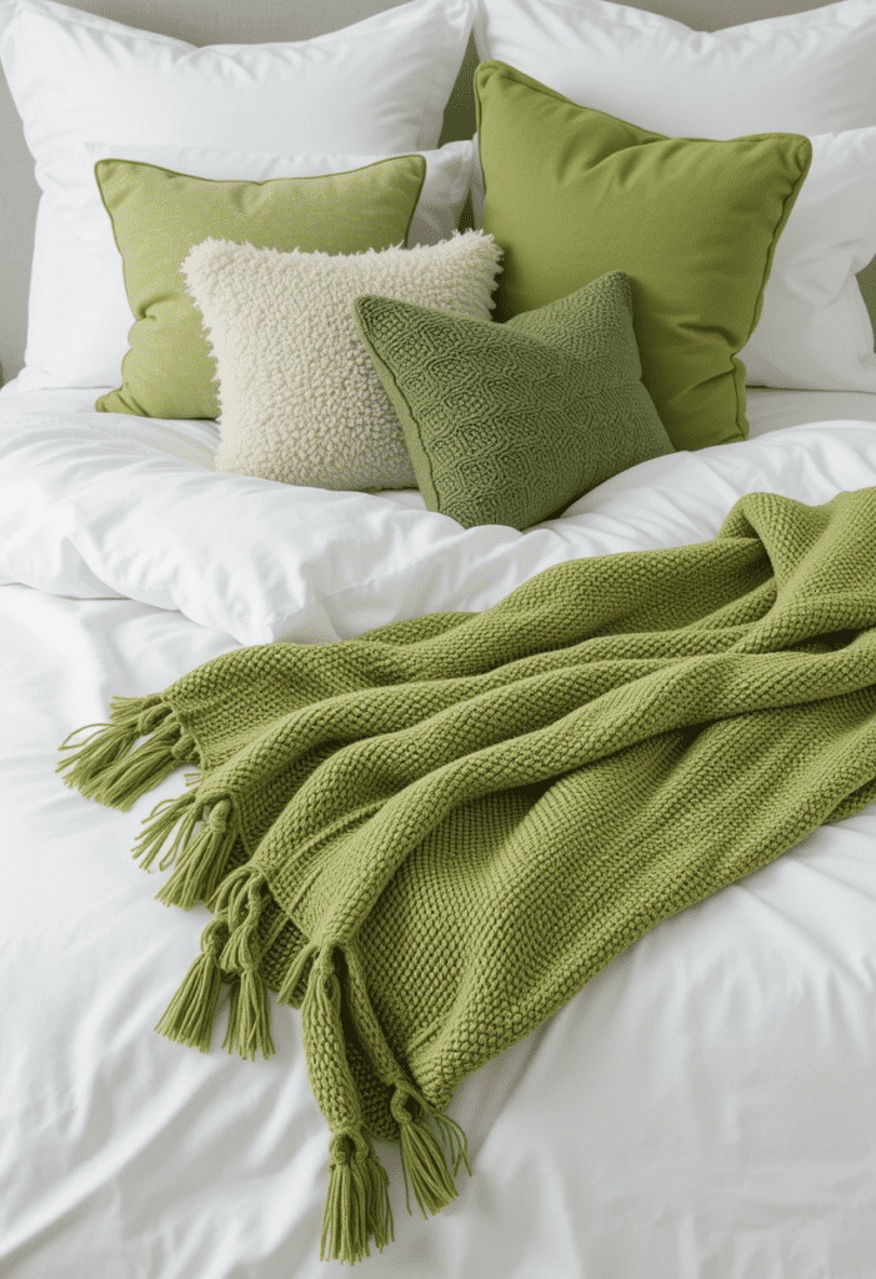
Which sits further from the lens, the yellow-green tassel at (x=124, y=758) or the cream sherpa pillow at (x=320, y=352)?
A. the cream sherpa pillow B. the yellow-green tassel
A. the cream sherpa pillow
the light green pillow at (x=640, y=230) or the surface at (x=706, y=869) nearer to camera
A. the surface at (x=706, y=869) B. the light green pillow at (x=640, y=230)
A. the surface at (x=706, y=869)
Tell me how far into the scene the large white pillow at (x=101, y=271) sits, measured from the camera.
A. 77 cm B. 140 cm C. 252 cm
C. 252 cm
